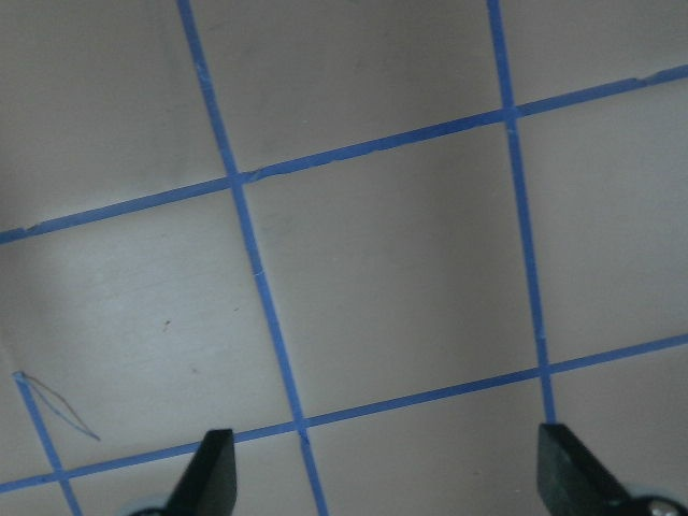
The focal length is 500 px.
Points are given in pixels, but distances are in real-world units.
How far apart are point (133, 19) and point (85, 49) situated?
4.7cm

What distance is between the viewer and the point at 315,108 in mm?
415

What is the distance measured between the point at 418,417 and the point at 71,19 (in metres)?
0.459

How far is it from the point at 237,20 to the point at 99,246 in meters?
0.225

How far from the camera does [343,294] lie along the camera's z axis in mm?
454

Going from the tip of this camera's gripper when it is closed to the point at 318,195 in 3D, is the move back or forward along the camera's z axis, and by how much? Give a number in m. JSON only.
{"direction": "forward", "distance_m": 0.272}

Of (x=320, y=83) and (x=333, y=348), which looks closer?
(x=320, y=83)

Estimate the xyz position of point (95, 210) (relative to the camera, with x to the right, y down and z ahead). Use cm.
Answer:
(-21.7, -4.1, 43.3)

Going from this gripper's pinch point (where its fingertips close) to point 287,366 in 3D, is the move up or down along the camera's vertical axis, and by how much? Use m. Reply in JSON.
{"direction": "down", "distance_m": 0.044}

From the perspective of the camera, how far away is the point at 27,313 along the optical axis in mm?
454

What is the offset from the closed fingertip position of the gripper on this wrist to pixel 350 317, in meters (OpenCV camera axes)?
(-0.007, -0.003, 0.300)

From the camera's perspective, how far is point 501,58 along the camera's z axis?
40.8 centimetres

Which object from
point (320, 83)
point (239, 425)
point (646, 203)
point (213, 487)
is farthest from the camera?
point (239, 425)

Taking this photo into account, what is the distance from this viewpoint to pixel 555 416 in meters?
0.487

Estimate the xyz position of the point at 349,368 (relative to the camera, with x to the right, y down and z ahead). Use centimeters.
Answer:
(0.3, 10.4, 47.2)

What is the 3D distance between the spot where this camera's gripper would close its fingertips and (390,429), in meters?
0.348

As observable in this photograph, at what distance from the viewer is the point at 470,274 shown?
452 mm

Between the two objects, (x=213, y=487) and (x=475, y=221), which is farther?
(x=475, y=221)

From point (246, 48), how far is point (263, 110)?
49 millimetres

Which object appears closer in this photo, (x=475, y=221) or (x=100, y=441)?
(x=475, y=221)

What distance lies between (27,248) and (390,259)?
12.65 inches

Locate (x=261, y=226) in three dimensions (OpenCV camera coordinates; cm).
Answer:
(-7.4, -2.8, 43.8)

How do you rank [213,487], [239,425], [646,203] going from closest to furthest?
[213,487], [646,203], [239,425]

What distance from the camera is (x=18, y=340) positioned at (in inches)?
18.12

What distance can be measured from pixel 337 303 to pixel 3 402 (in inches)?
13.14

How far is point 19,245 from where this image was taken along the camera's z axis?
43.9 centimetres

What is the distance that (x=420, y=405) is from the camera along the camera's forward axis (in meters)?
0.483
